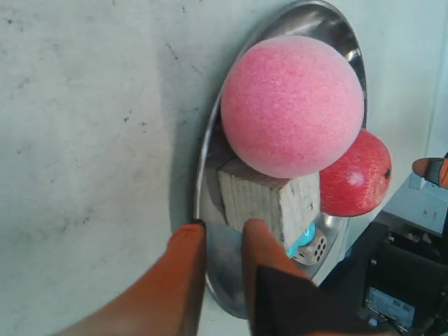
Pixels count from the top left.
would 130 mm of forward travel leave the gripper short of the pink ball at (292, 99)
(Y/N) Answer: N
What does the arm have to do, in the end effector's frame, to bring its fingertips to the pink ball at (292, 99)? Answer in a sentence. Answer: Move the gripper 3.1 cm right, 3.9 cm up and 5.6 cm forward.
